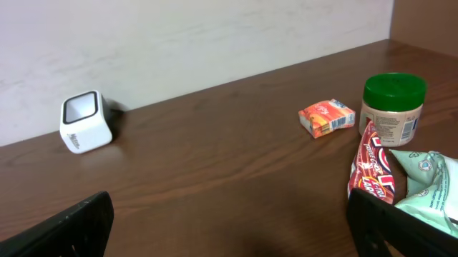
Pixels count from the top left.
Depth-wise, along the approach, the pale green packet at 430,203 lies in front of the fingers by 9 cm.
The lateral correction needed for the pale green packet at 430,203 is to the right.
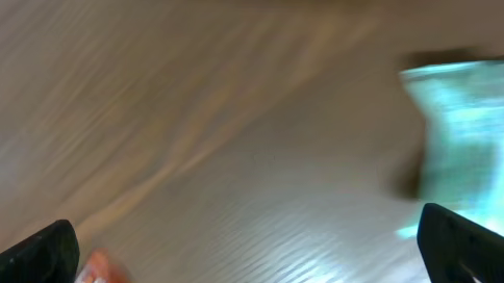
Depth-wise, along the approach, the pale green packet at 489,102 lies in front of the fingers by 13 cm.
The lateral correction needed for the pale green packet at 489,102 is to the right.
